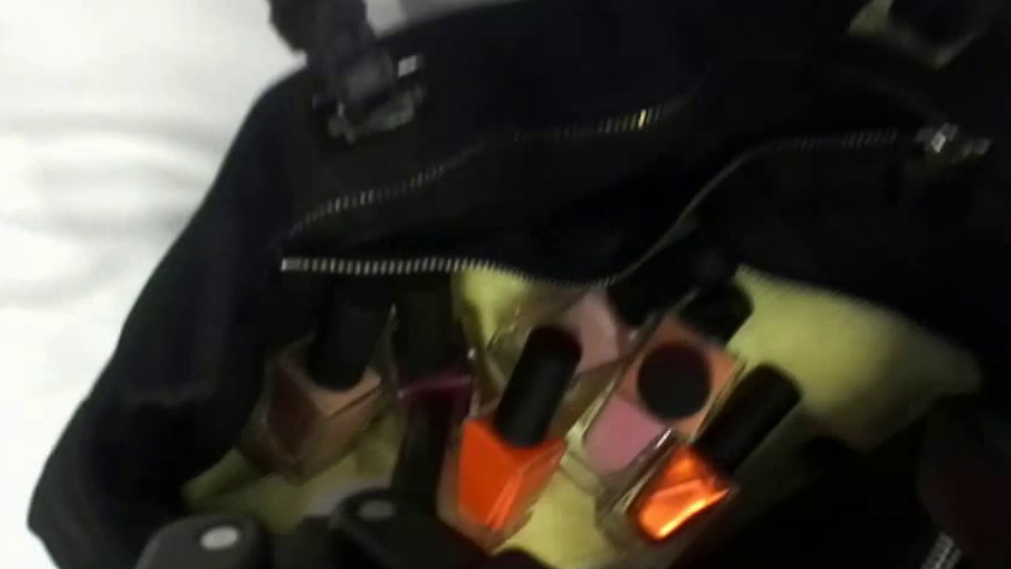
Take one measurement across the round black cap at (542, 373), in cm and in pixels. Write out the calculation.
Physical size ≈ 3.9 cm
Edges: (510, 444), (563, 330)
Size in pixels = √((563 - 510)² + (444 - 330)²) = 126 px
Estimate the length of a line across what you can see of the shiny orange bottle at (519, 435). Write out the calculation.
Physical size ≈ 2.8 cm
Edges: (485, 415), (559, 459)
Size in pixels = √((559 - 485)² + (459 - 415)²) = 86 px
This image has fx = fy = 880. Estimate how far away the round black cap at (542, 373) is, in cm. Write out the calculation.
Distance from the camera = focal length · physical size / size in pixels = 880 · 3.9 / 126 = 27.2 cm
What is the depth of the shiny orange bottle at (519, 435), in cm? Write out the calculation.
Distance from the camera = focal length · physical size / size in pixels = 880 · 2.8 / 86 = 28.7 cm
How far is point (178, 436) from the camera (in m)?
0.201
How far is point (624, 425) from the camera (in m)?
0.282
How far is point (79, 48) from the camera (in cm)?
27.9
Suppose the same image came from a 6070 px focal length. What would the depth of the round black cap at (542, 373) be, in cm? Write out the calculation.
Distance from the camera = focal length · physical size / size in pixels = 6070 · 3.9 / 126 = 187.9 cm
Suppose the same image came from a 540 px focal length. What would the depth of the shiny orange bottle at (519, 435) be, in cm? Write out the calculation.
Distance from the camera = focal length · physical size / size in pixels = 540 · 2.8 / 86 = 17.6 cm
